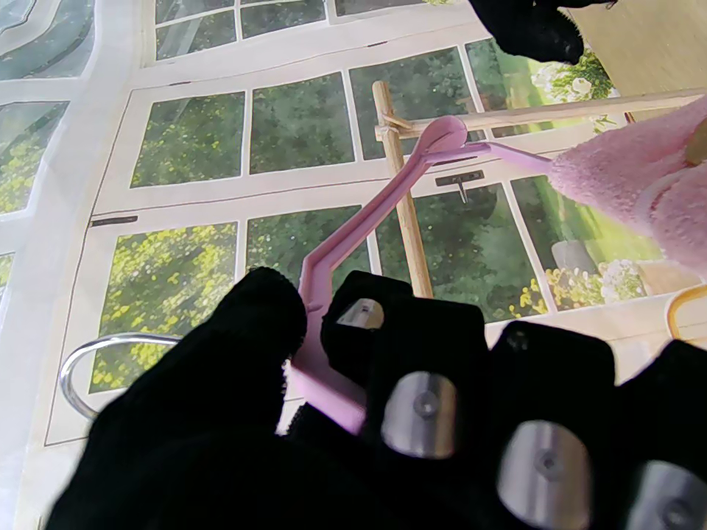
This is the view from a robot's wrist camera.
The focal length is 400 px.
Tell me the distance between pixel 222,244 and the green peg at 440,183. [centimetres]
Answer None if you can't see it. None
what's the real distance pixel 238,165 to pixel 1,194
[centimetres] 34.9 centimetres
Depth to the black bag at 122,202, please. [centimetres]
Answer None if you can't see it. None
